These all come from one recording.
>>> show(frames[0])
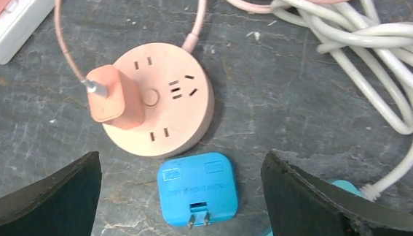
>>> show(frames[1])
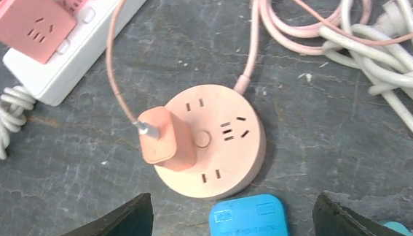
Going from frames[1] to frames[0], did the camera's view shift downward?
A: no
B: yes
B

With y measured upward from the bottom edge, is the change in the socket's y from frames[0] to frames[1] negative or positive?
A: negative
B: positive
A

